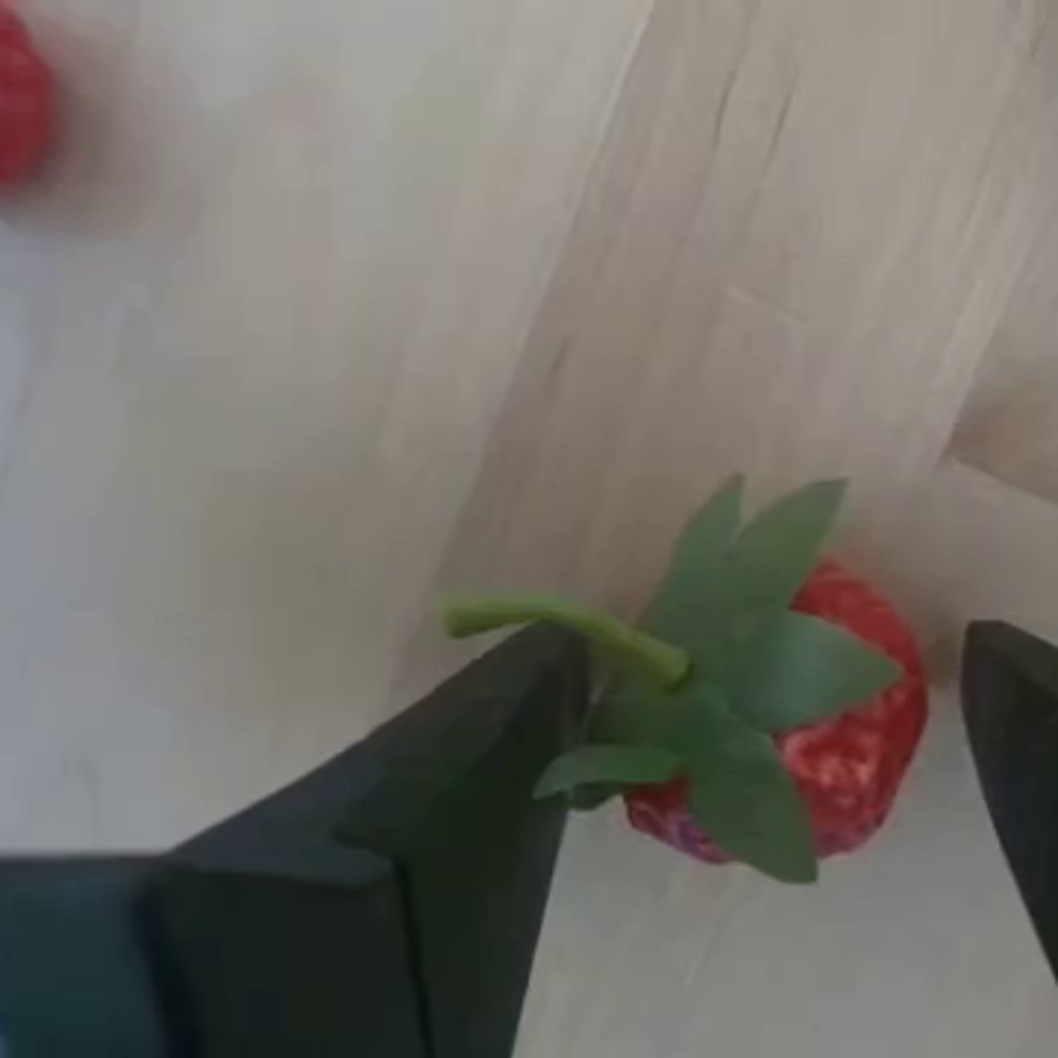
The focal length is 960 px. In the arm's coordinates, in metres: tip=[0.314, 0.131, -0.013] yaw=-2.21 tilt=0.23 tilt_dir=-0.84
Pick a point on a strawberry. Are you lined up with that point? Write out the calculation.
Strawberry: pixel (777, 721)
Spot straight below the gripper: (760, 695)
Error right in the image ≈ 0.001 m
Error up in the image ≈ 0.001 m
Image right, in the arm's axes = (cos(yaw), sin(yaw)) = (cos(-2.21), sin(-2.21)) = (-0.597, -0.803)
Image up, in the arm's axes = (-sin(yaw), cos(yaw)) = (0.803, -0.597)
Move = error right × image right + error up × image up = 0.001 × (-0.597, -0.803) + 0.001 × (0.803, -0.597) = (0.000, -0.001) m
Goal = tip + move = (0.314, 0.131) + (0.000, -0.001) = (0.314, 0.130) m
Distance to move = √(0.000² + (-0.001)²) = 0.001 m
Lined up (within 0.02 m)? 0.001 < 0.02, so yes
